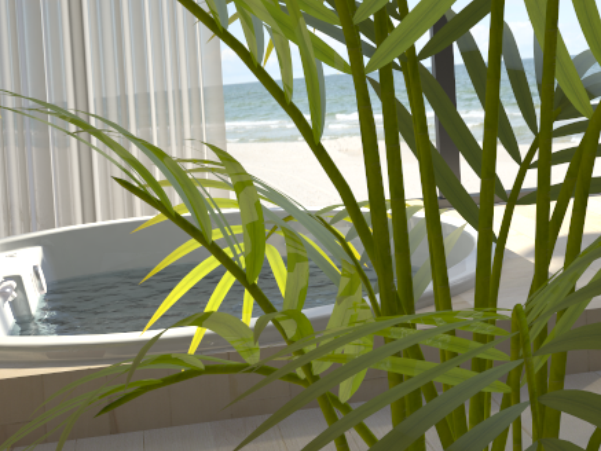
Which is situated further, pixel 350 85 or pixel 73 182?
pixel 350 85

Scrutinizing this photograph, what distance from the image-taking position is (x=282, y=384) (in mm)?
2353

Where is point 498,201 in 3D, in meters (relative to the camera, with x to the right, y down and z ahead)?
(0.75, -0.09, 4.63)

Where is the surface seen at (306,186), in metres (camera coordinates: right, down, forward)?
(0.07, -0.48, 14.98)

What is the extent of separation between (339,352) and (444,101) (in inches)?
12.9

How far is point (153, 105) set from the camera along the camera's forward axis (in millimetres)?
4308

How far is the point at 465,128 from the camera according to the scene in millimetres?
986

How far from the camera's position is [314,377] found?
0.77 m

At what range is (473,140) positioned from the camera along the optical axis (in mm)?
981

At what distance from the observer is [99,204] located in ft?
14.3

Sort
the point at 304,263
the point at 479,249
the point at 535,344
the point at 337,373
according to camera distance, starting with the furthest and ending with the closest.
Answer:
1. the point at 479,249
2. the point at 535,344
3. the point at 304,263
4. the point at 337,373

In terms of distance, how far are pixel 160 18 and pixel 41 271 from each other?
113cm

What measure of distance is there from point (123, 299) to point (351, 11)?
270cm

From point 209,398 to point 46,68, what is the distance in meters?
2.18

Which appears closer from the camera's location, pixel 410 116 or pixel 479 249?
pixel 479 249

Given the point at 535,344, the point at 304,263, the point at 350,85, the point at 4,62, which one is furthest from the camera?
the point at 350,85

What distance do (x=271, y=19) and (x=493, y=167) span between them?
0.22m

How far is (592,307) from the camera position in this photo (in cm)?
243

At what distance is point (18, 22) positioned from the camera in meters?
4.17

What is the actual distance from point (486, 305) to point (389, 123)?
0.16 m

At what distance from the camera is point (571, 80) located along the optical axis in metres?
0.81

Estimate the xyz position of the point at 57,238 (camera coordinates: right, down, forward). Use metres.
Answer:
(-0.71, 0.03, 3.72)

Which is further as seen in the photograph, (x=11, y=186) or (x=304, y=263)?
(x=11, y=186)
